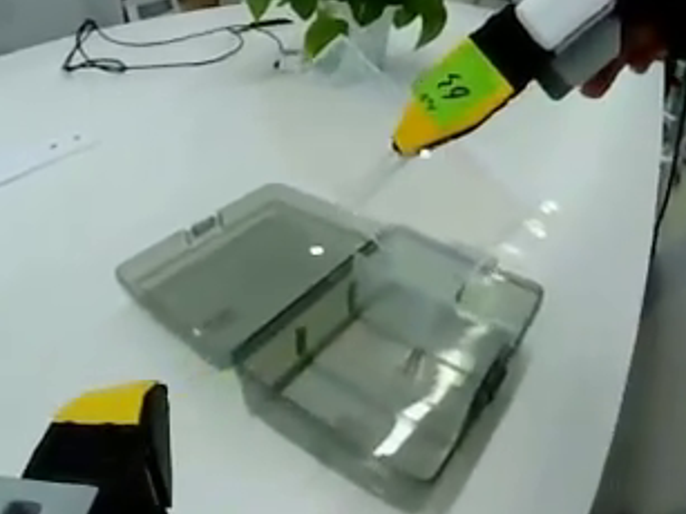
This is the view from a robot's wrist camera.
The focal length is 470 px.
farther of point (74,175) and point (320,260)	point (74,175)
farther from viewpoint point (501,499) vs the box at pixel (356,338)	box at pixel (356,338)
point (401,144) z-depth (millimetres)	171
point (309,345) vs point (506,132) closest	point (309,345)
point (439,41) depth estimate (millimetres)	1009
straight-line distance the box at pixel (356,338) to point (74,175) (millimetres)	339
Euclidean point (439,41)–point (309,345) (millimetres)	946
